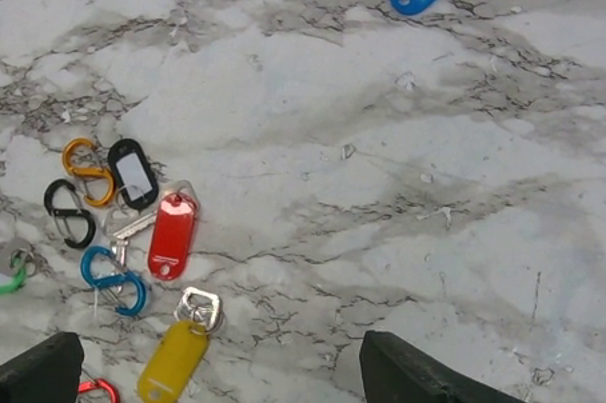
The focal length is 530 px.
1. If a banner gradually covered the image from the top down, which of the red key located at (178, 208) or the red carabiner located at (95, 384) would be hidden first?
the red key
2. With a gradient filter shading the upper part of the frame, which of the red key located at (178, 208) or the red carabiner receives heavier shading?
the red key
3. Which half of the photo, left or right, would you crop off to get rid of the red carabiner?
left
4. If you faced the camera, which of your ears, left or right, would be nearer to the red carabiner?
right
